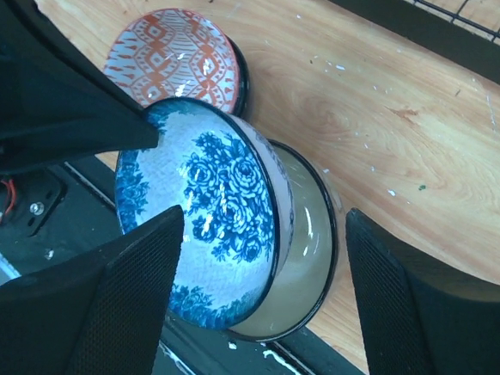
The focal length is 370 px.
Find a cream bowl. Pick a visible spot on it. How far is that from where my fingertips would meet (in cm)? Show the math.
Where the fingertips would meet: at (263, 215), depth ~ 14.9 cm
Cream bowl: at (307, 237), depth ~ 22.5 cm
Ahead = object depth - fingertip depth = 22.5 - 14.9 = 7.6 cm
Right of the fingertips ~ 2.4 cm
Down from the fingertips ~ 2.4 cm
Distance = sqrt(ahead**2 + right**2 + down**2) = sqrt(7.6**2 + 2.4**2 + 2.4**2) = 8.3 cm
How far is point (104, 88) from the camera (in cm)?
18.2
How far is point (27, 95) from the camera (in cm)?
15.8
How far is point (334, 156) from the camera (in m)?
0.34
